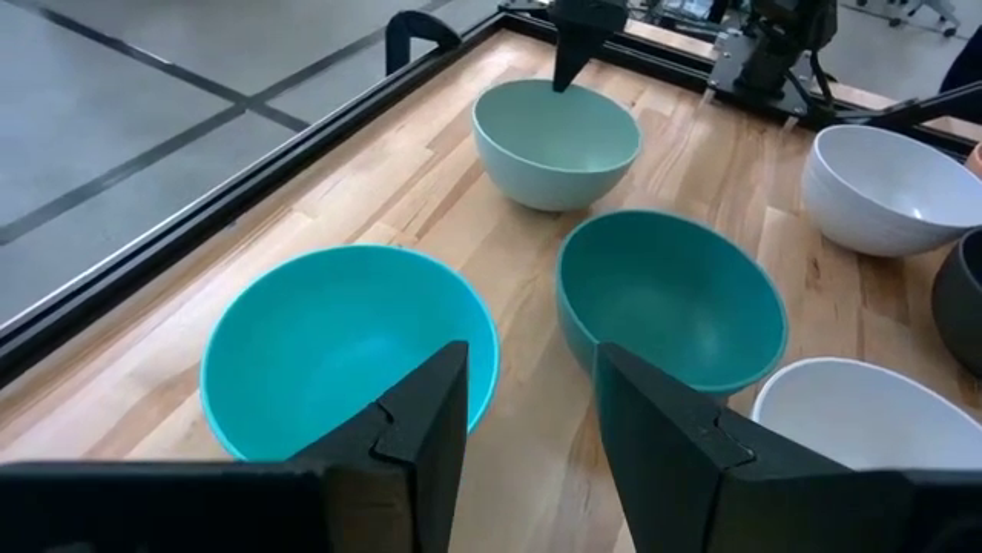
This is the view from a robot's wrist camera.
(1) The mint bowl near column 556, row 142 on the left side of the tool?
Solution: No
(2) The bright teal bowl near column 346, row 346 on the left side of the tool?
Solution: Yes
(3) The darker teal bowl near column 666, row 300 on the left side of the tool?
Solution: No
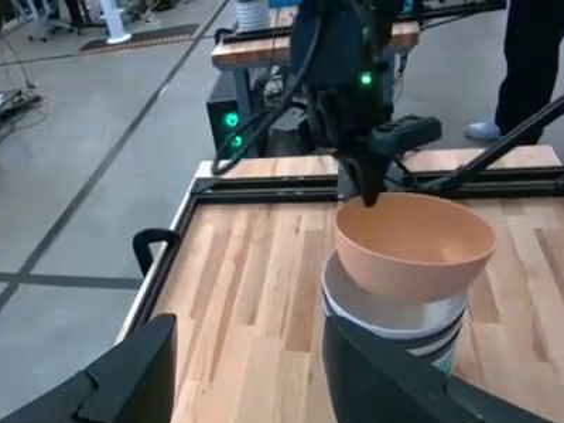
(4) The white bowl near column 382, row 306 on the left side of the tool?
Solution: No
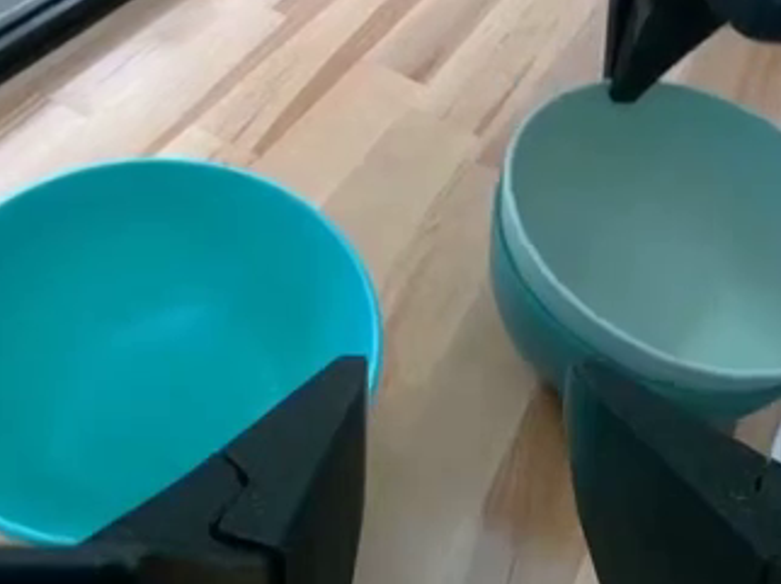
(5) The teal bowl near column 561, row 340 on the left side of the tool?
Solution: No
